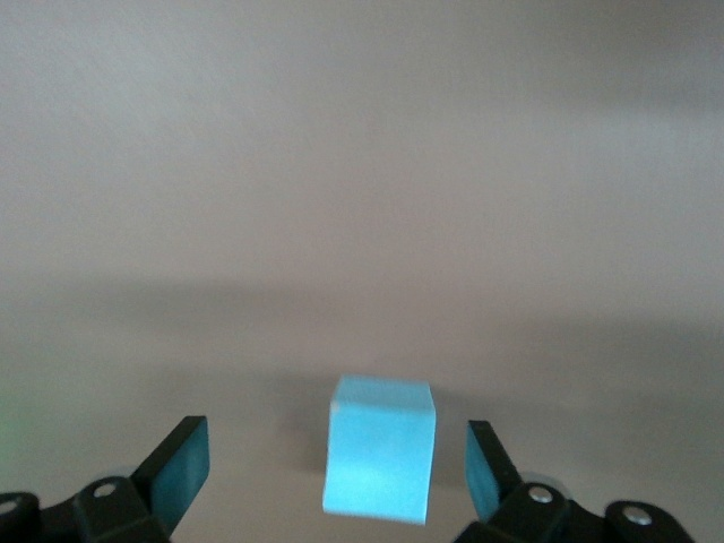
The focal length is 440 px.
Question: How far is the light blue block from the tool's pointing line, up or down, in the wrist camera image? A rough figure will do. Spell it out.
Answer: three centimetres down

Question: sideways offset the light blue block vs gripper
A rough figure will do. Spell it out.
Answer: two centimetres to the right

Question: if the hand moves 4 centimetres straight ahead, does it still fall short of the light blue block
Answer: yes

